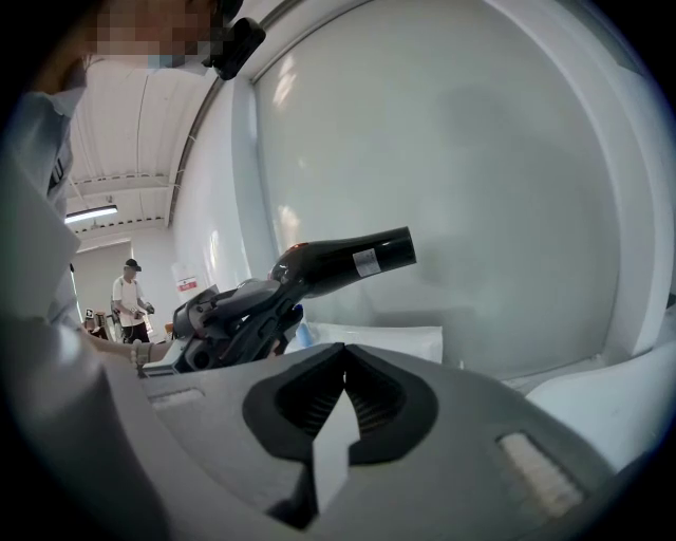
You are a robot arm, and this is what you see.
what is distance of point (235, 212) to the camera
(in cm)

73.5 cm

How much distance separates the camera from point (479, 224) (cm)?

37.9 cm

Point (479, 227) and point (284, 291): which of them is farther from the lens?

Point (479, 227)

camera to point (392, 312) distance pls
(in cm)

56.9 cm

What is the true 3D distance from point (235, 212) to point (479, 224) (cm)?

105.1 cm

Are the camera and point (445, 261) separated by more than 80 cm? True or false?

False

